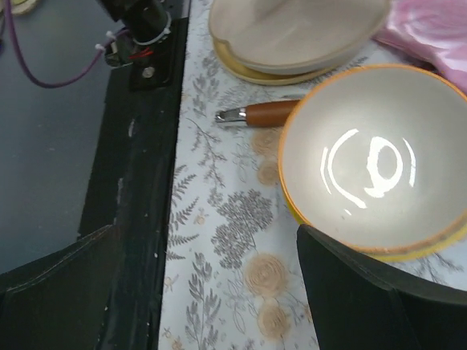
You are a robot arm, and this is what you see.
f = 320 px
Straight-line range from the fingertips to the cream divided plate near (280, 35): twelve inches.
